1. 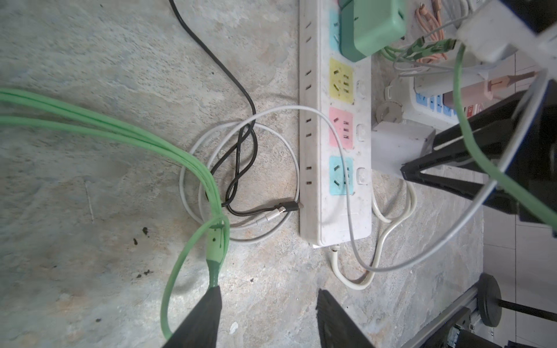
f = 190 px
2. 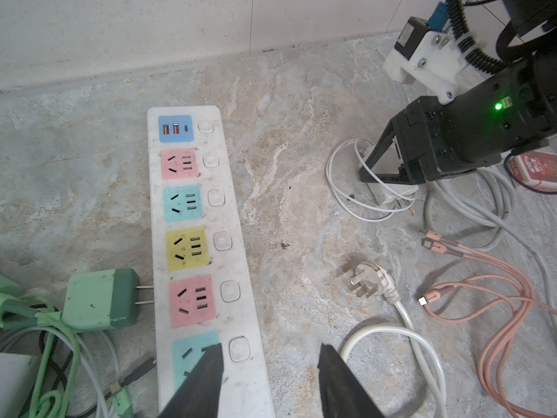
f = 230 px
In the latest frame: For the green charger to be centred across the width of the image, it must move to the right.
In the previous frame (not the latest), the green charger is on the right.
